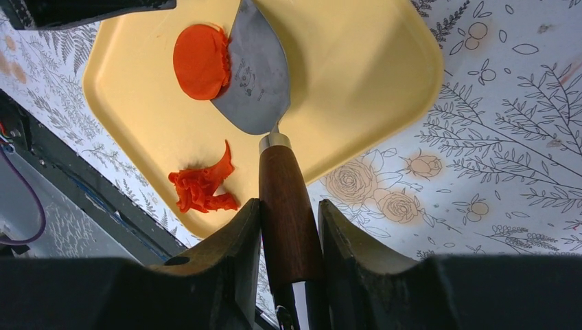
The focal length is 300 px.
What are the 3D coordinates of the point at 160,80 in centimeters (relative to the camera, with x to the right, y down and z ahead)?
(-12.4, -8.2, 27.4)

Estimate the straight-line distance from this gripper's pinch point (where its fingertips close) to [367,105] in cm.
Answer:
9.1

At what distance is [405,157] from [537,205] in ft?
0.267

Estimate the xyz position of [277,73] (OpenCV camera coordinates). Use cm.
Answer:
(-1.1, -6.4, 20.1)

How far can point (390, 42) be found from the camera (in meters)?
0.175

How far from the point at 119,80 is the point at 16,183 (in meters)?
0.472

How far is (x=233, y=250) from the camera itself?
0.083 metres

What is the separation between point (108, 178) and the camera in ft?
1.335

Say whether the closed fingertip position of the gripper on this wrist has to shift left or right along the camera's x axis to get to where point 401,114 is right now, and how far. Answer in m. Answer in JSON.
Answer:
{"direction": "right", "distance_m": 0.070}

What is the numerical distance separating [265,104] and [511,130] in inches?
6.05

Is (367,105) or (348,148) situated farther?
(348,148)

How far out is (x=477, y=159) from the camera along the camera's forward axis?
182mm

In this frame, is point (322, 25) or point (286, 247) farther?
point (322, 25)

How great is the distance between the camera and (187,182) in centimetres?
30.2

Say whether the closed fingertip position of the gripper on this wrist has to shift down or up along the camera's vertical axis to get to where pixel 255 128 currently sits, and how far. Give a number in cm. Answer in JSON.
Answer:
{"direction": "up", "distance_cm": 4.9}

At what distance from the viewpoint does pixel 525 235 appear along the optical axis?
18.8 centimetres

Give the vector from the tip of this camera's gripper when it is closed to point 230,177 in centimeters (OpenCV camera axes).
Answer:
(-6.1, -0.9, 13.8)

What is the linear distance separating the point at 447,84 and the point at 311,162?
0.357ft

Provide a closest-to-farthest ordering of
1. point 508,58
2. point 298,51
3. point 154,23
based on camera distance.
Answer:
point 508,58 < point 298,51 < point 154,23

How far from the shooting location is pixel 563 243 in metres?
0.180

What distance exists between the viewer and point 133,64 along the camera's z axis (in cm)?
28.2

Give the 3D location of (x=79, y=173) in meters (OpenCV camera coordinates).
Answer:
(-0.322, 0.008, 0.442)

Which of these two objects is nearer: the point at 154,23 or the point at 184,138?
the point at 154,23

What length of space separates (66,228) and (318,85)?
0.598m

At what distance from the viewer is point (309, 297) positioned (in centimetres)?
10.2

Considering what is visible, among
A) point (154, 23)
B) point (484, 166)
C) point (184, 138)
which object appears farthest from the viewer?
point (184, 138)

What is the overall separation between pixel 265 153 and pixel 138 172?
0.275 meters
